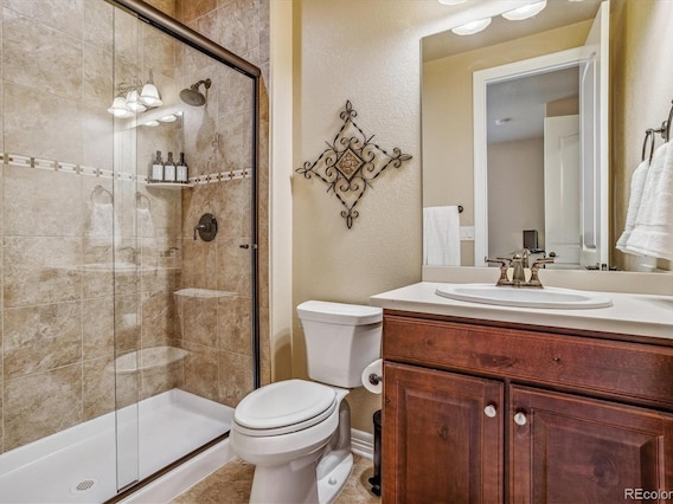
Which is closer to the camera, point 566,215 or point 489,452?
point 489,452

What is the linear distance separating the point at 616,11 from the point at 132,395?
2.80 m

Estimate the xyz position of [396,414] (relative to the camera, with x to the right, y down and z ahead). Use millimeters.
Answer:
(191, 525, 1180)

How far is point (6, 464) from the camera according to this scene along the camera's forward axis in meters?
1.60

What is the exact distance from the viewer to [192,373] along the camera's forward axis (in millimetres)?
2183

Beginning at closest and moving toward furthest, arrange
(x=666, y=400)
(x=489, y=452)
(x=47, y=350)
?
1. (x=666, y=400)
2. (x=489, y=452)
3. (x=47, y=350)

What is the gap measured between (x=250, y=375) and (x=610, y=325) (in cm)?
171

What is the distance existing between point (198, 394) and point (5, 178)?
4.89 ft

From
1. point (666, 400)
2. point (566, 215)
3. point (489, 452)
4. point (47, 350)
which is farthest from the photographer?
point (47, 350)

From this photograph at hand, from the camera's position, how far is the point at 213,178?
2123 mm

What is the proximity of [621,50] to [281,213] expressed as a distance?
1564 mm

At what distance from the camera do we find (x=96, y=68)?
76.2 inches

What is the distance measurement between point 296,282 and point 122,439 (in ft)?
3.79

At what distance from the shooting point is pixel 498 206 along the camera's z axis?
5.13 ft

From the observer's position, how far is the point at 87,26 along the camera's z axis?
189 cm

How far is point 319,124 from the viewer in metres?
1.94

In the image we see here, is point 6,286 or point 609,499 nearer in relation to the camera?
point 609,499

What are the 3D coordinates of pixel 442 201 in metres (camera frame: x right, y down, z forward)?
(0.47, -0.23, 1.65)

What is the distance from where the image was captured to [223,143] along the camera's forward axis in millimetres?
2098

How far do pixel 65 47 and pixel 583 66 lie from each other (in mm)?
2396

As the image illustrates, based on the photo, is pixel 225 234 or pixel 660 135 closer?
pixel 660 135

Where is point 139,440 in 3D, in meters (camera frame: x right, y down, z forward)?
(-0.98, 0.93, 1.76)

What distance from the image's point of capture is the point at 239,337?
2081mm
